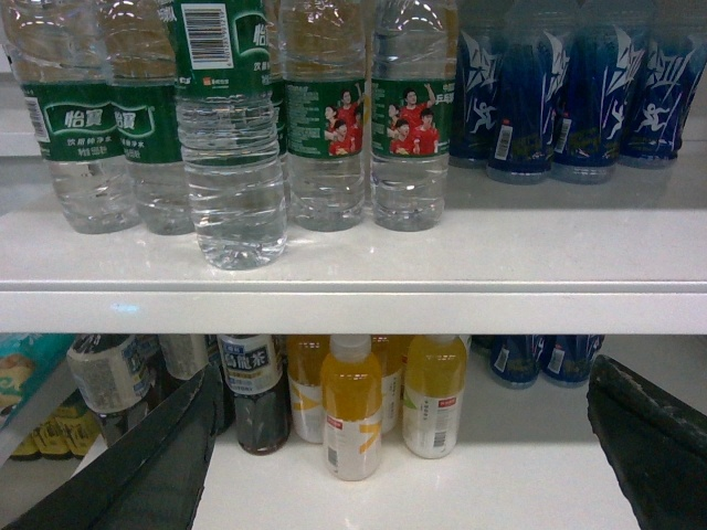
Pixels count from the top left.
Tell me the distance from the viewpoint to the surface at (x=439, y=351). (Unit: centimetres)
Answer: 45.7
In this photo, does the surface at (x=476, y=366) lie less than 50cm from the point the shot was taken from?
Answer: No.
Quick one: the surface at (x=550, y=62) or the surface at (x=217, y=363), which is farther out from the camera?
Answer: surface at (x=217, y=363)
Can you tell if the surface at (x=425, y=420) is closer to the camera than the surface at (x=520, y=254)?
Answer: No.
